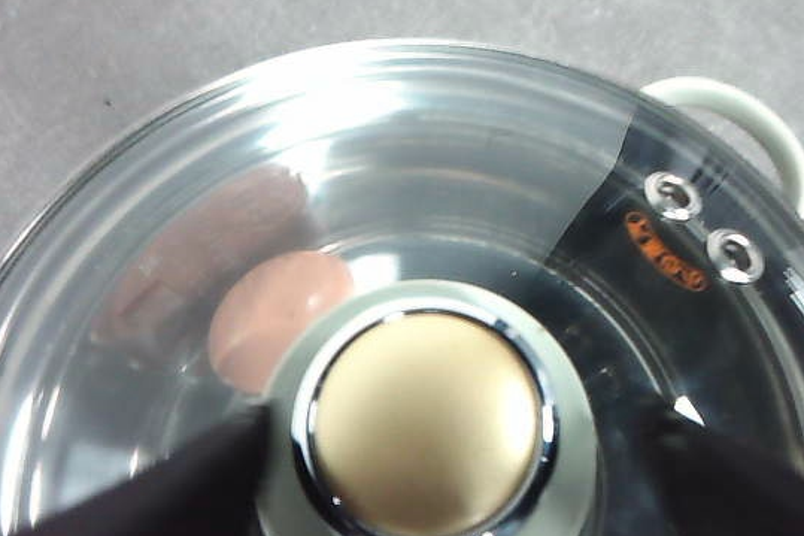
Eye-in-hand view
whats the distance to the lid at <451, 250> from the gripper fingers Approx. 0.124 m
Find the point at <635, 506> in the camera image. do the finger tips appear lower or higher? Higher
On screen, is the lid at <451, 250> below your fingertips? No
